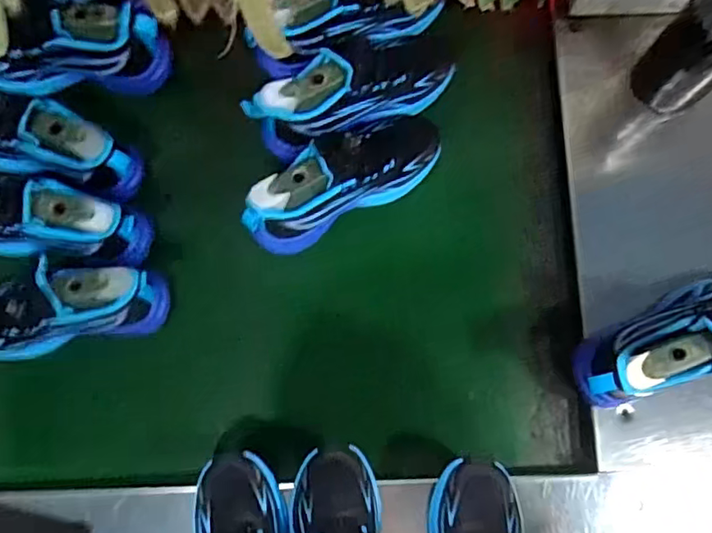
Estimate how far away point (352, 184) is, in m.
0.605
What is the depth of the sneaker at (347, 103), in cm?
64.4
